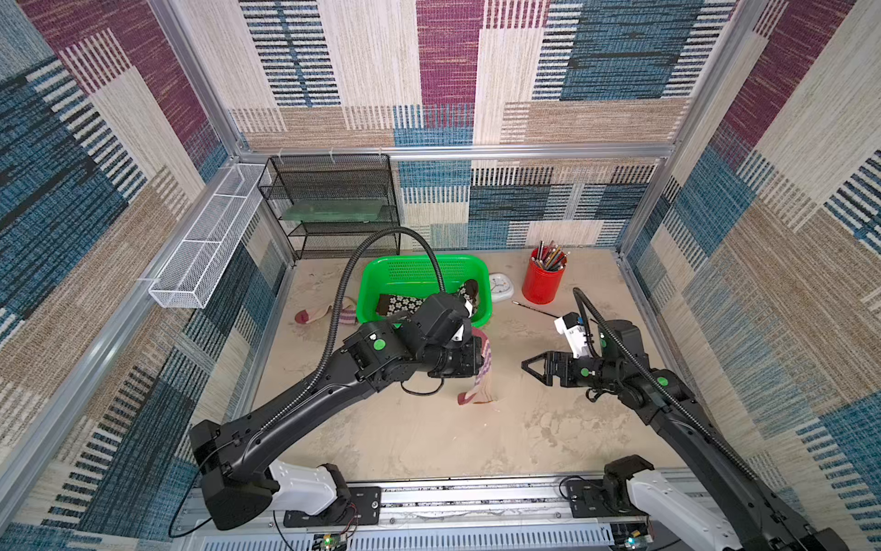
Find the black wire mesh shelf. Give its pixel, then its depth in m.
(328, 206), 1.081 m
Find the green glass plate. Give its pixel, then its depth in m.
(295, 210), 1.028 m
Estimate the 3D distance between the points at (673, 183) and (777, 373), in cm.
55.8
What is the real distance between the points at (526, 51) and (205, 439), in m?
0.920
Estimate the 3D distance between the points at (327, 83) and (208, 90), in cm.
27.1
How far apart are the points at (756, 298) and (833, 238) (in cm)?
18.7
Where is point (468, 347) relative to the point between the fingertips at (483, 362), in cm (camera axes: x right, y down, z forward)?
-3.4, -4.5, -9.0
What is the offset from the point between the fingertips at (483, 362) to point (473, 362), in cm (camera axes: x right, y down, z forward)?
-2.8, -2.2, -10.2
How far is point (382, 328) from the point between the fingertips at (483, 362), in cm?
26.7
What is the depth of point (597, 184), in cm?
107.8
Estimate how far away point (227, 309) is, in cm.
91.1
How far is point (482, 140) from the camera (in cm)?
95.2
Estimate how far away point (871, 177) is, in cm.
53.6
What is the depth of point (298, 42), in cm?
75.6
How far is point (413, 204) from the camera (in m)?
1.120
